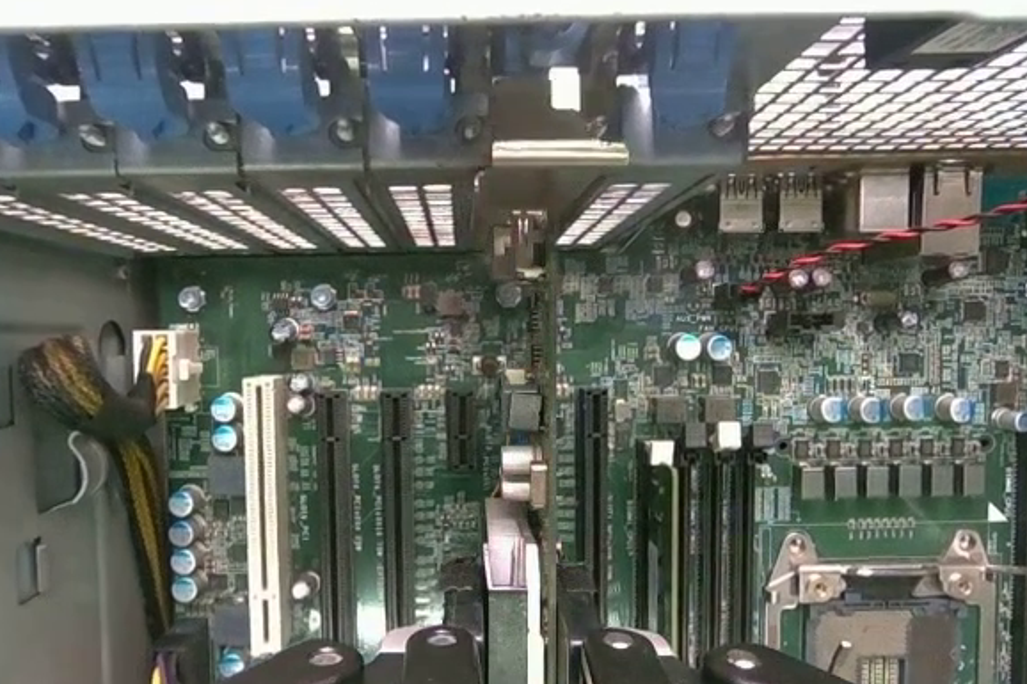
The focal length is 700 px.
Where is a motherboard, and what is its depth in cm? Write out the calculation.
Position in the image: (784, 462)
Edges: (169, 457), (1017, 480)
Size in the image = √((1017 − 169)² + (480 − 457)²) = 848 px
Real size ≈ 27.6 cm
Depth = focal length × real size / size in the image = 700 × 27.6 / 848 = 22.8 cm
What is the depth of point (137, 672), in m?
0.216
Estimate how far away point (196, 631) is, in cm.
21.7
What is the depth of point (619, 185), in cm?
12.9
